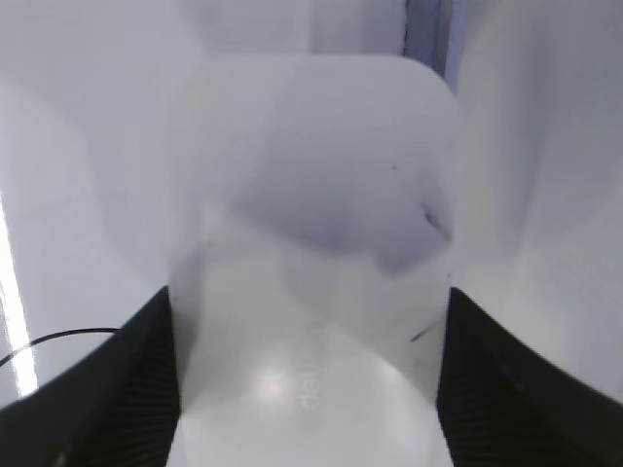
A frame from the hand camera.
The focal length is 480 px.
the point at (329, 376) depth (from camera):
107 mm
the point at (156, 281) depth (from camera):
180 mm
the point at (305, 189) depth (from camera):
97 mm
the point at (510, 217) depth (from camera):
186 mm
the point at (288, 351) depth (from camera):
106 mm
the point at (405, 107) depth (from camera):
93 mm
